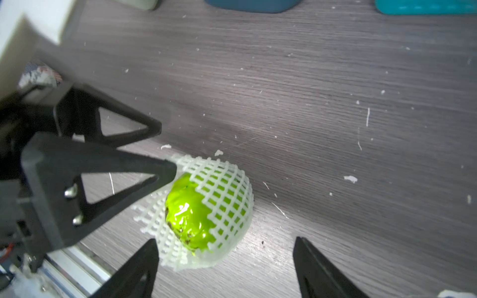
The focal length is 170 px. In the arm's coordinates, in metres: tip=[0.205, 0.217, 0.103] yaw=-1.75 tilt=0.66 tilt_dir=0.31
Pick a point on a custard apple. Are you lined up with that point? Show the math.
Custard apple: pixel (185, 211)
Spot straight below the gripper: (248, 224)
Gap right in the picture ≈ -0.038 m
Gap up in the picture ≈ 0.012 m
Picture right, in the arm's axes = (cos(yaw), sin(yaw)) = (cos(-1.75), sin(-1.75)) = (-0.178, -0.984)
Picture up, in the arm's axes = (-sin(yaw), cos(yaw)) = (0.984, -0.178)
Move = gap right × picture right + gap up × picture up = -0.038 × (-0.178, -0.984) + 0.012 × (0.984, -0.178) = (0.019, 0.035) m
Target = tip + move = (0.205, 0.217) + (0.019, 0.035) = (0.224, 0.252) m
Length of the move = √(0.019² + 0.035²) = 0.040 m
Lined up (within 0.02 m)? 0.040 ≥ 0.02, so no
